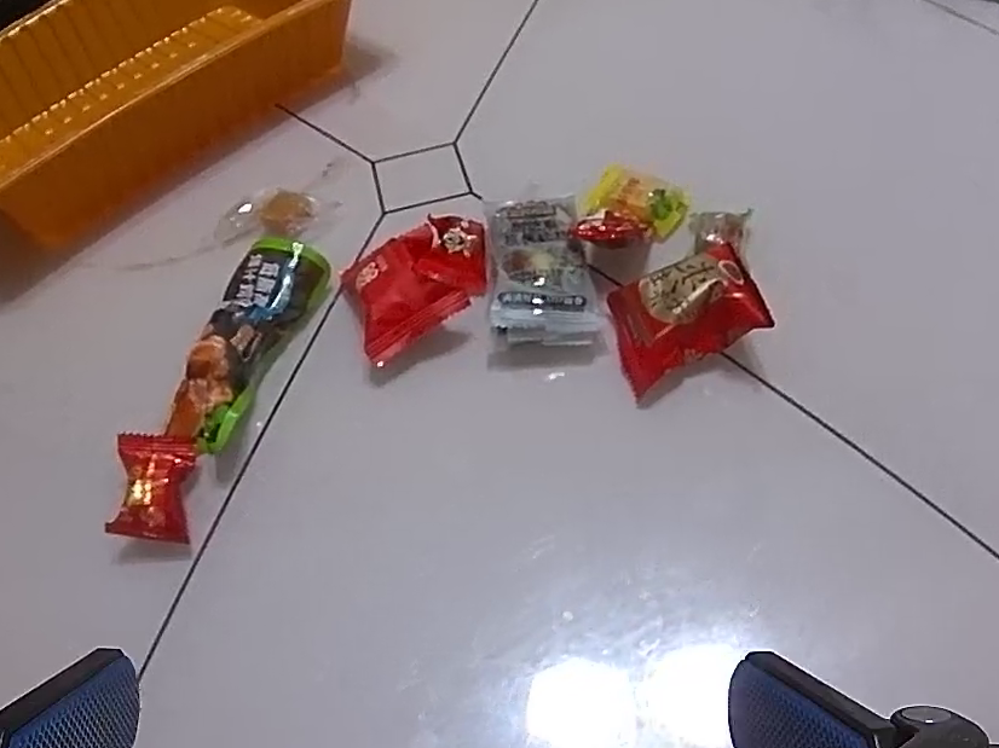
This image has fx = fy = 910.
Input: Looking at this photo, what's the depth of the orange tray?
Options: 11 inches | 17 inches
Output: 17 inches
Input: please estimate depth for the red packet at pixel 687,312
Options: 6 inches | 13 inches
Output: 13 inches
Input: Is the red packet at pixel 687,312 small enough across to fit a 0.6 inches opening?
Options: No | Yes
Output: No
